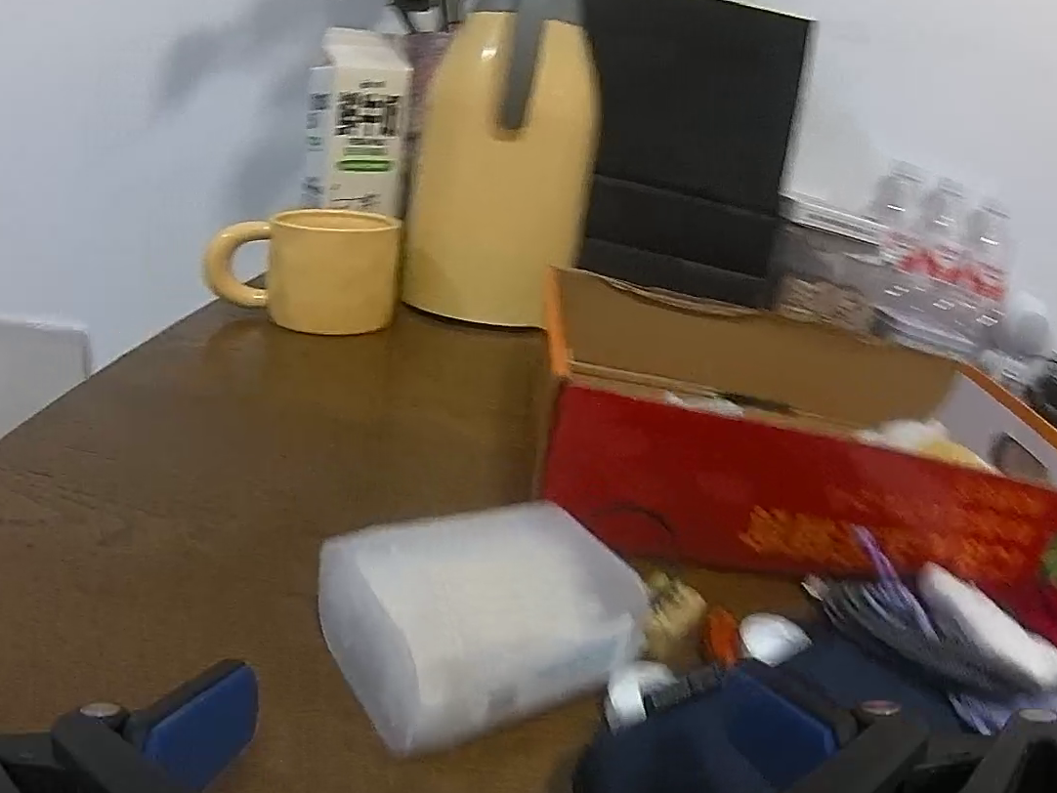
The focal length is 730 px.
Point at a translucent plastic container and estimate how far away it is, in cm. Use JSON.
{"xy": [471, 624], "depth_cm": 19.3}
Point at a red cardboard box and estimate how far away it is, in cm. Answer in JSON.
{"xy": [769, 479], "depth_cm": 27.4}
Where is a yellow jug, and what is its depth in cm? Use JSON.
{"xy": [508, 139], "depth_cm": 48.9}
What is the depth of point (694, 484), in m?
0.278
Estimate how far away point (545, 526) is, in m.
0.235
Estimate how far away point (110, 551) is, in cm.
25.4
